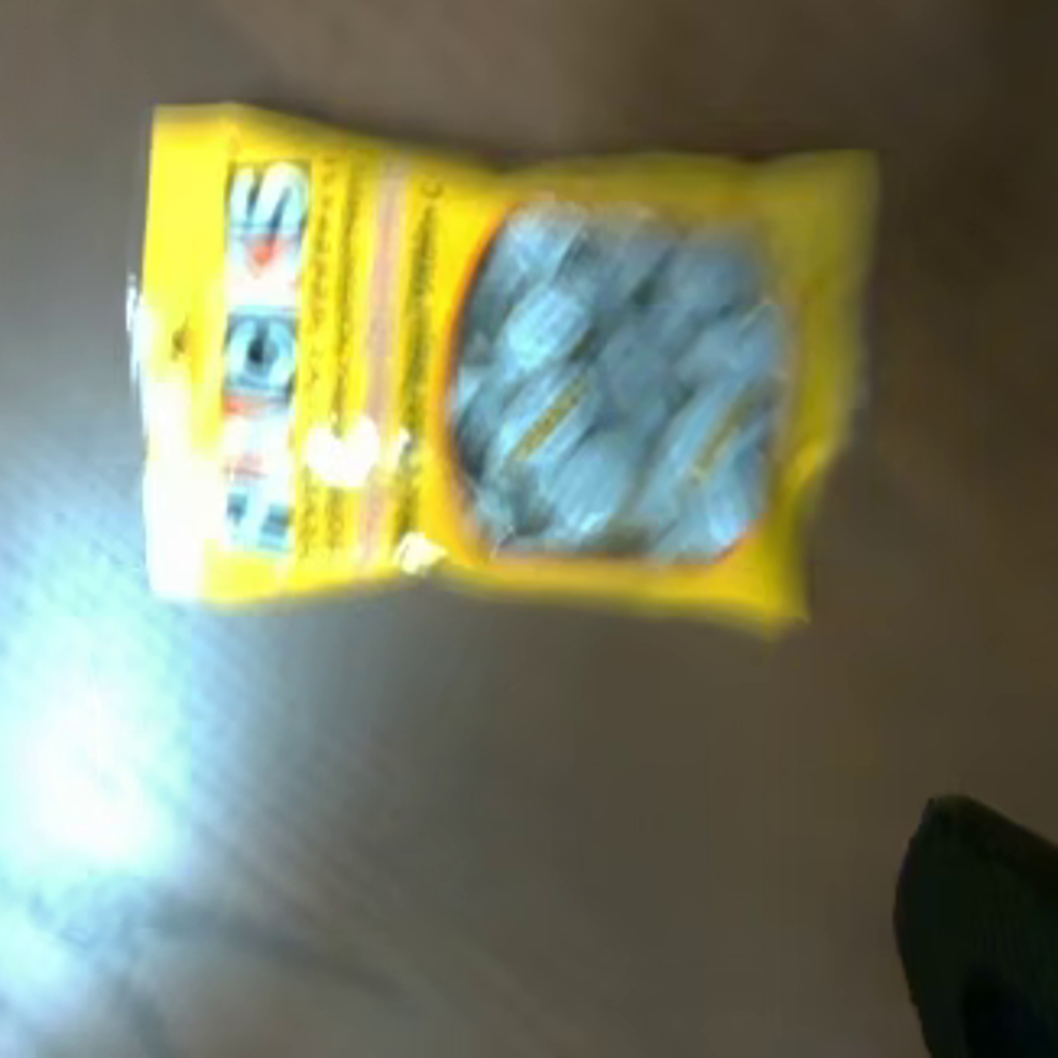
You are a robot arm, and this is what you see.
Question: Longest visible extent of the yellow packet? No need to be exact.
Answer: 17 cm

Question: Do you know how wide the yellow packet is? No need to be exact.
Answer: 10 cm

